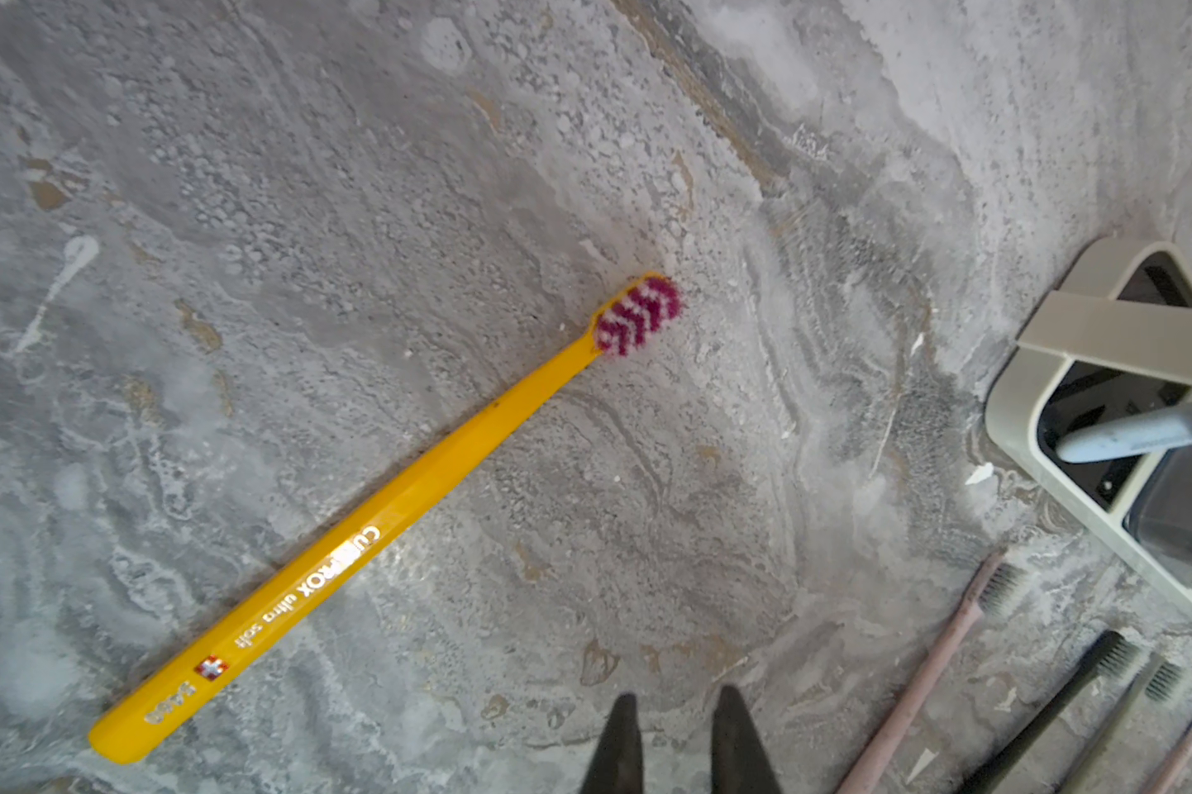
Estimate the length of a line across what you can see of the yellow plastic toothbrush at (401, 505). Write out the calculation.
Real size ~ 17.5 cm
Opposite edges: (102, 755), (672, 281)
Size in the image = sqrt((672 - 102)**2 + (755 - 281)**2) = 741 px
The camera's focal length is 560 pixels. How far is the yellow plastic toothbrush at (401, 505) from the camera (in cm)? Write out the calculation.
Distance from the camera = focal length * real size / size in the image = 560 * 17.5 / 741 = 13.2 cm
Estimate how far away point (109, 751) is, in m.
0.134
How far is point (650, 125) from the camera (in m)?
0.142
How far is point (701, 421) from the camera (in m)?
0.169
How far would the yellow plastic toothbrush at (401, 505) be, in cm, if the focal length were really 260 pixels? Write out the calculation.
Distance from the camera = focal length * real size / size in the image = 260 * 17.5 / 741 = 6.1 cm
